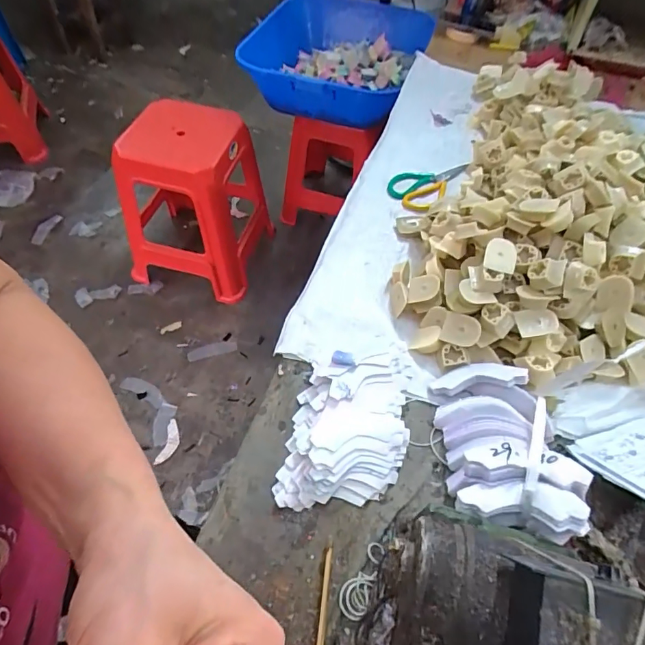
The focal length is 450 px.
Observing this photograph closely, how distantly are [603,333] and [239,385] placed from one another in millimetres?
1001

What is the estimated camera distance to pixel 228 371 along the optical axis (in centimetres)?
141.7

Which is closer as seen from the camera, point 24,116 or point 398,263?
point 398,263

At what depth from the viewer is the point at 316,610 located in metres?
0.46

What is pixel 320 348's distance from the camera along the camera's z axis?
0.63 meters

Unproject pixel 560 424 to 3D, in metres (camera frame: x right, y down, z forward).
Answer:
(0.309, 0.133, 0.590)

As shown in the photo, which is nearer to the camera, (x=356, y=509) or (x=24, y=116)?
(x=356, y=509)

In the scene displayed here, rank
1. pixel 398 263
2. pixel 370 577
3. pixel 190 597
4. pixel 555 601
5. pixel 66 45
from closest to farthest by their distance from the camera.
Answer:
pixel 190 597, pixel 555 601, pixel 370 577, pixel 398 263, pixel 66 45

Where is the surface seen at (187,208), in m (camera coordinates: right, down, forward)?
(-0.512, -0.434, 1.727)

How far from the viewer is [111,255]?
1727 millimetres

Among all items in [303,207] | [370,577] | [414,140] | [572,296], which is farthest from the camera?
[303,207]

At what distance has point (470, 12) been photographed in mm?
1412

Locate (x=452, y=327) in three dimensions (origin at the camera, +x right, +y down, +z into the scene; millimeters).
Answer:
(179, 7, 622)

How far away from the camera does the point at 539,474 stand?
1.540 ft

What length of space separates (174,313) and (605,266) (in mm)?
1225

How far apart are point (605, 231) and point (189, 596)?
67.6cm

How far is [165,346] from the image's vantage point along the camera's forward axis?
1459 millimetres

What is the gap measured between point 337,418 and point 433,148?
713mm

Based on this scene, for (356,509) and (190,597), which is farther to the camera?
(356,509)

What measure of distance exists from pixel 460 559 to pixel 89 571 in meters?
0.28

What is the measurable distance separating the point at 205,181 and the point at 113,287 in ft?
1.89

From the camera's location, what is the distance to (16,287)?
290mm

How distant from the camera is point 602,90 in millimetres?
1052
